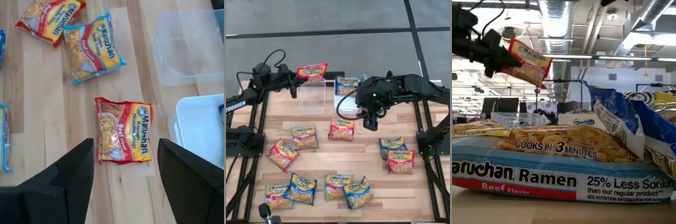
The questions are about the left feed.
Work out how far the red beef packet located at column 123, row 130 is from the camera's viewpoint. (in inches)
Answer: 15.8 inches
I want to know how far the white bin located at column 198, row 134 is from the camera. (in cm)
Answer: 43.5 centimeters
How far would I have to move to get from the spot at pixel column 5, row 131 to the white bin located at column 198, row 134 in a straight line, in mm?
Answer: 401 millimeters
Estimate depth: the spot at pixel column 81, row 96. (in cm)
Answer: 44.7 centimeters
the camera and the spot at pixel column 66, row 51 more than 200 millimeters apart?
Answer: yes
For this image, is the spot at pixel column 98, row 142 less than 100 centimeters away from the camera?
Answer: yes
